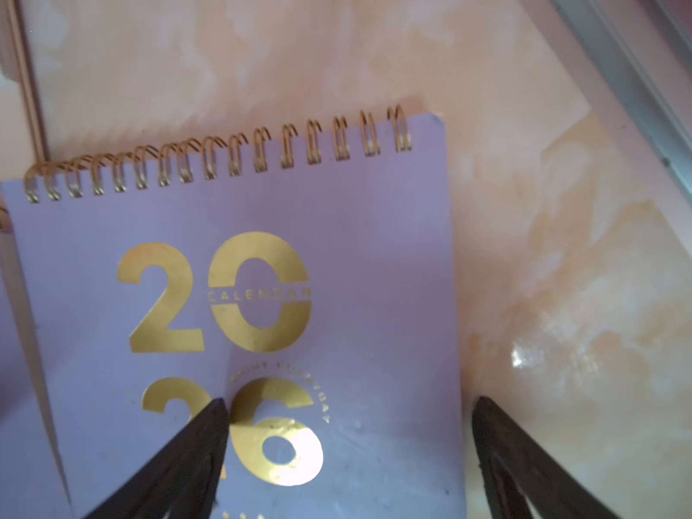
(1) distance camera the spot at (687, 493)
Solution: 0.093 metres
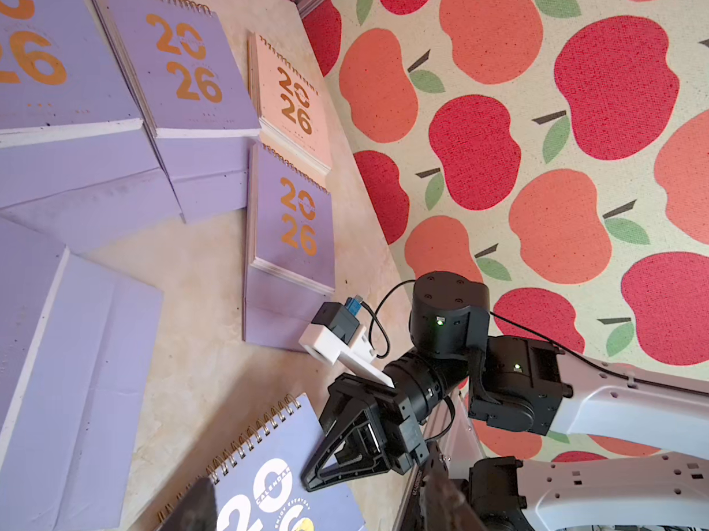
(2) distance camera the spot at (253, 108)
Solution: 0.480 metres
